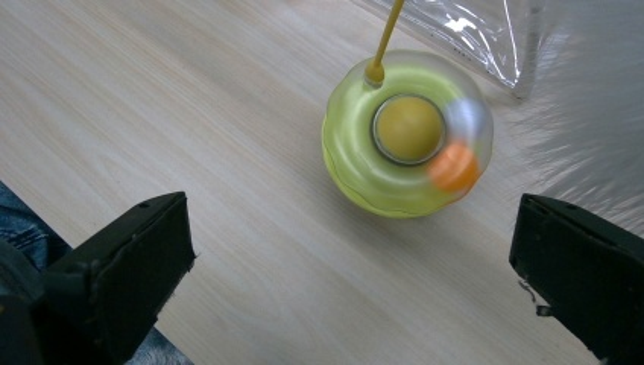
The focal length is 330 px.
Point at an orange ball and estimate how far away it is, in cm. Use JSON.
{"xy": [453, 168], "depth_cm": 15.7}
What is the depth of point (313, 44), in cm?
23.2
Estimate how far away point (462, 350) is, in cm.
19.8
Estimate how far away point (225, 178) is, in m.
0.230
